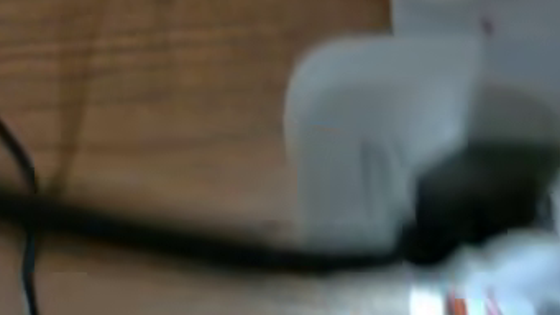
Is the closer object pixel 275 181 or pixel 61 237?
pixel 275 181

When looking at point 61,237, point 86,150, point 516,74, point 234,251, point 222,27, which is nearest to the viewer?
point 516,74

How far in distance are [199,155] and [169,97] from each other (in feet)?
0.071

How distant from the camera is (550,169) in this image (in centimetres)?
7.6

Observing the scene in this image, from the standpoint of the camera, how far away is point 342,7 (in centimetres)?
15.0

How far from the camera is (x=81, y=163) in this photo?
21.8 centimetres

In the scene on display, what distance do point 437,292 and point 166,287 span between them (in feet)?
0.394

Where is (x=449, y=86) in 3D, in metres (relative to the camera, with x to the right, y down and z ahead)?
(0.027, -0.011, 0.083)

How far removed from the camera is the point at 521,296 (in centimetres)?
11.8

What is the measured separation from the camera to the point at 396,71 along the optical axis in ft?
0.292

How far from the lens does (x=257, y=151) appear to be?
6.96 inches

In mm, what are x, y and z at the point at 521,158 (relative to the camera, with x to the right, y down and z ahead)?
(35, 0, 74)

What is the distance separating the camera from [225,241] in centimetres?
19.3

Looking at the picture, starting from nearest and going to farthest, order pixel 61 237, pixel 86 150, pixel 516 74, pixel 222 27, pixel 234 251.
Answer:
pixel 516 74 < pixel 222 27 < pixel 234 251 < pixel 86 150 < pixel 61 237

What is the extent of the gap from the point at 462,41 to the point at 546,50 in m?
0.013

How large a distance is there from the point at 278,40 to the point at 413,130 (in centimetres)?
8.4

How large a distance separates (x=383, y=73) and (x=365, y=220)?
0.027 metres

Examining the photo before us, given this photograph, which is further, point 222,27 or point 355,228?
point 222,27

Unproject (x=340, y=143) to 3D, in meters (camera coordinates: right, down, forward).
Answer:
(0.011, -0.002, 0.096)

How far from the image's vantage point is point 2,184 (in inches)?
9.70

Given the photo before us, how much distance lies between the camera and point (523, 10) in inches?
3.98

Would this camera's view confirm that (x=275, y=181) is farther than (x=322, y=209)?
Yes

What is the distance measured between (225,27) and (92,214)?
3.96 inches
